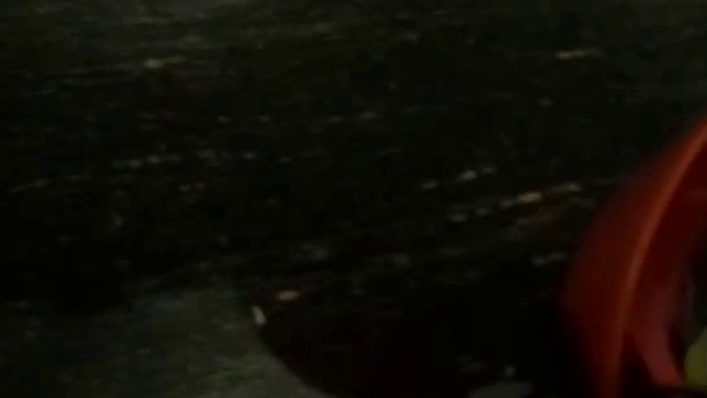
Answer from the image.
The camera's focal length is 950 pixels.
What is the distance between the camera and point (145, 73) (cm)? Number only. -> 18.6
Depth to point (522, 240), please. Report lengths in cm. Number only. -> 22.1
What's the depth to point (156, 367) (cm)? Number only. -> 18.8
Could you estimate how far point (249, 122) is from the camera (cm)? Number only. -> 19.4
